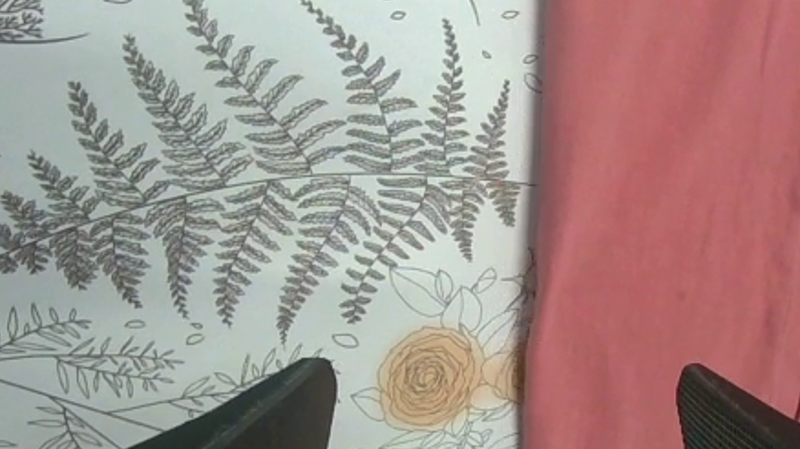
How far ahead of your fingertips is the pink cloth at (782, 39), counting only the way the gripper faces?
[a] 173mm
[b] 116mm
a
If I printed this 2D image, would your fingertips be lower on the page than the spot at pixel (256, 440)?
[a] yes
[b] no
b
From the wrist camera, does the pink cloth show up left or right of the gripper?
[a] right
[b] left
a
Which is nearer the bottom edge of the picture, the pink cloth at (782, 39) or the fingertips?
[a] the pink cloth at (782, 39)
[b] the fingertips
b
